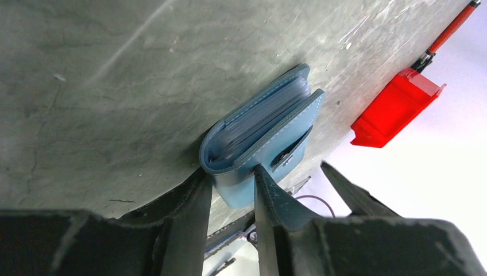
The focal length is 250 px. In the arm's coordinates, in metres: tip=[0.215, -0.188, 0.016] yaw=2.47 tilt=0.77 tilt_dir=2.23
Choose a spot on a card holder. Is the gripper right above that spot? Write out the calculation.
Card holder: pixel (273, 149)
Going straight down, the gripper lands at: (232, 168)
Gap right in the picture ≈ 0.021 m
Gap up in the picture ≈ 0.013 m
Picture right, in the arm's axes = (cos(yaw), sin(yaw)) = (cos(2.47), sin(2.47)) = (-0.783, 0.622)
Picture up, in the arm's axes = (-sin(yaw), cos(yaw)) = (-0.622, -0.783)
Move = gap right × picture right + gap up × picture up = 0.021 × (-0.783, 0.622) + 0.013 × (-0.622, -0.783) = (-0.025, 0.003) m
Goal = tip + move = (0.215, -0.188) + (-0.025, 0.003) = (0.190, -0.185) m
Distance to move = √((-0.025)² + 0.003²) = 0.025 m
Lined up (within 0.02 m)? 0.025 ≥ 0.02, so no
